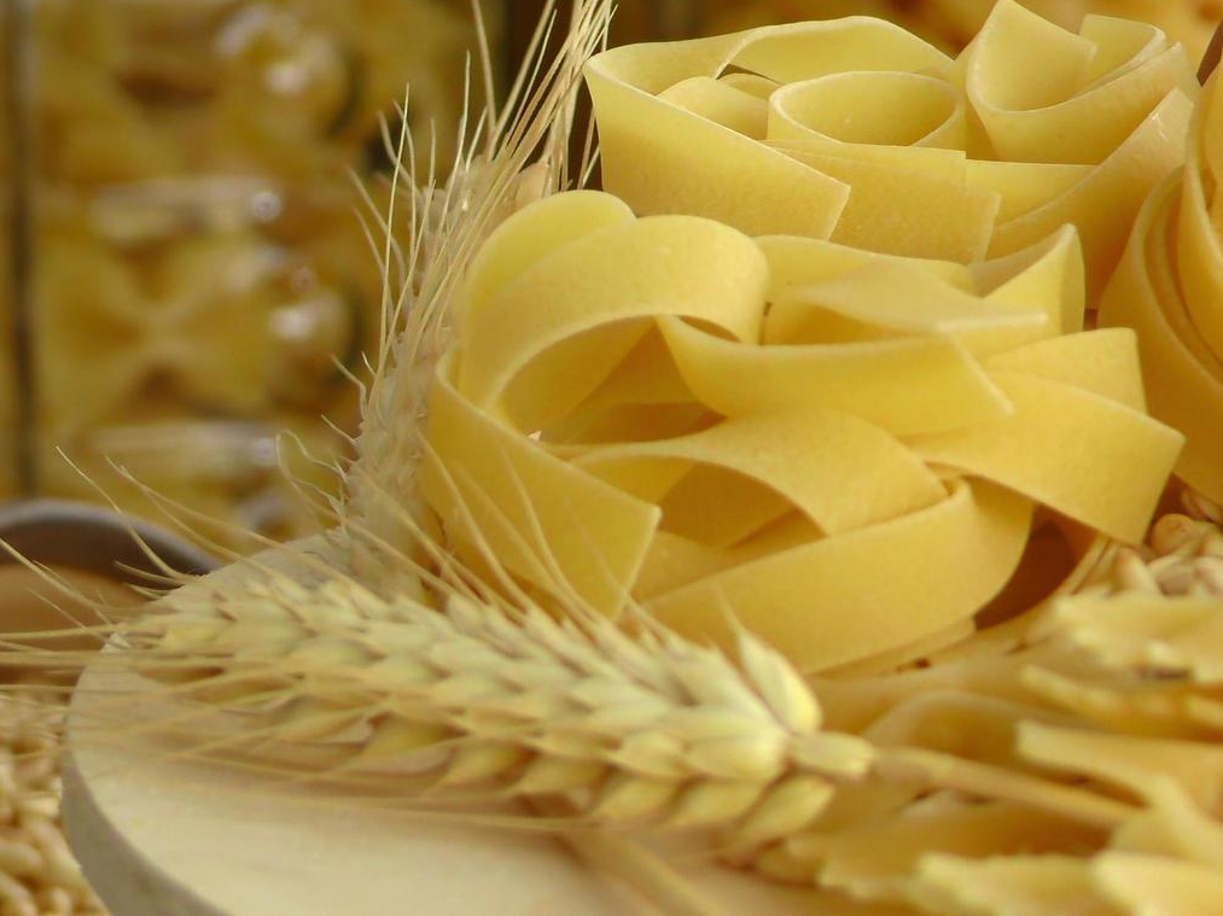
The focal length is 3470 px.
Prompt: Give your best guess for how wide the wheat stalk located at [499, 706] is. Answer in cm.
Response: 1.6 centimeters.

